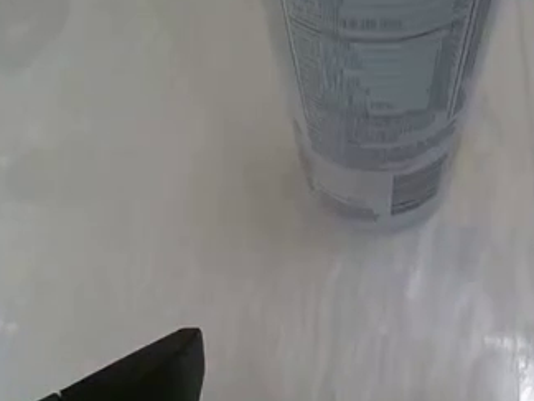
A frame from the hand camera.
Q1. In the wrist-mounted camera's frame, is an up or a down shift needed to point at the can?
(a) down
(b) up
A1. b

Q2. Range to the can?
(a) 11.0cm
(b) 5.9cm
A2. a

